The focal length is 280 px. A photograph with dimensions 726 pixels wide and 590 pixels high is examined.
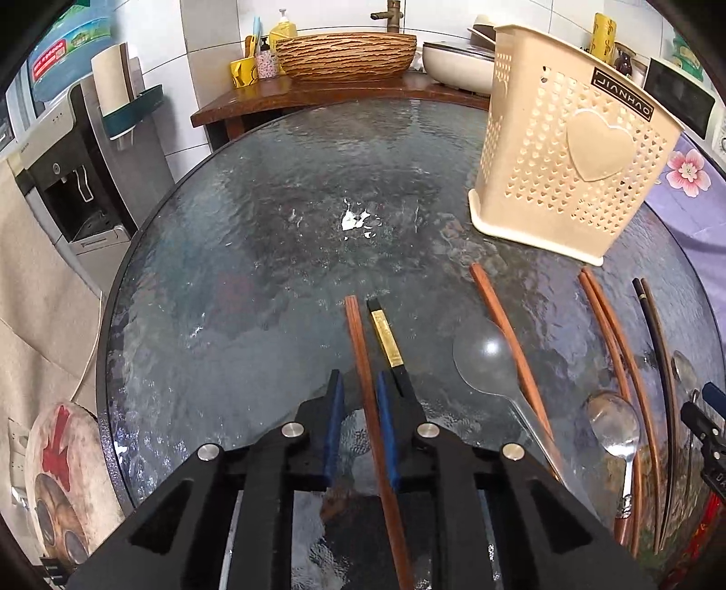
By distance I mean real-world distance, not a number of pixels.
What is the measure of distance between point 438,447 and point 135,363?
182mm

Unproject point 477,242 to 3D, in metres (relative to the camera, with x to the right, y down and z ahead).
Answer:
(0.085, -0.048, 0.189)

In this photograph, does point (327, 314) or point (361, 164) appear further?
point (361, 164)

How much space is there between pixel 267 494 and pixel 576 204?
229 mm

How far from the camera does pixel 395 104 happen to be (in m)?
0.406

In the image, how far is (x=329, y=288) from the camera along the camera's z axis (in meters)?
0.166

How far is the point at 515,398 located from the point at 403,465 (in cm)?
8.6

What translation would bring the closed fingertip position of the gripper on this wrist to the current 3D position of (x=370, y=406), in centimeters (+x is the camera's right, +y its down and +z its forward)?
(0.4, 1.2, -0.8)

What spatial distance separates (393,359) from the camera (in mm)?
134

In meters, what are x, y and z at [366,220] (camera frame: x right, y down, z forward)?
(0.003, -0.065, 0.202)

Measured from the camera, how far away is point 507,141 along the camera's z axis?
0.429 ft

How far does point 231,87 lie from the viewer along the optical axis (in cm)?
63.0

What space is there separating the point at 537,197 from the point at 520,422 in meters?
0.146

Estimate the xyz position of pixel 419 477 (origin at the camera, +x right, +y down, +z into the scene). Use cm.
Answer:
(1.5, 4.5, 6.2)

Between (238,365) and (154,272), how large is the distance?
12.5 centimetres

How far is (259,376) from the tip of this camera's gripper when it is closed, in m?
0.053

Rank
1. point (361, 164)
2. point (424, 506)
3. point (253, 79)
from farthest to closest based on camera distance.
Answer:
point (253, 79), point (361, 164), point (424, 506)

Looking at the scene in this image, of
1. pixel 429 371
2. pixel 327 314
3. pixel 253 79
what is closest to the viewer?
pixel 429 371

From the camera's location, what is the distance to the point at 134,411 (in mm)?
117

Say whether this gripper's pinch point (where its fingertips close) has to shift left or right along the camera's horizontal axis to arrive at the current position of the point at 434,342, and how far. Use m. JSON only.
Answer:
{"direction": "right", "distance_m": 0.039}

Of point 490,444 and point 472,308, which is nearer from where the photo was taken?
point 490,444

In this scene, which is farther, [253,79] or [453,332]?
[253,79]

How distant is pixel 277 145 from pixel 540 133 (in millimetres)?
294

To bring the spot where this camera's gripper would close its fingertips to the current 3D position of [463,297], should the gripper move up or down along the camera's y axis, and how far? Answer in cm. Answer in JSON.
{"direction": "up", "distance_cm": 4.0}

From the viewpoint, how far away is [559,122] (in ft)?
0.341

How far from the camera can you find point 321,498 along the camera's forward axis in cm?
10.1

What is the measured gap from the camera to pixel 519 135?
0.402 feet
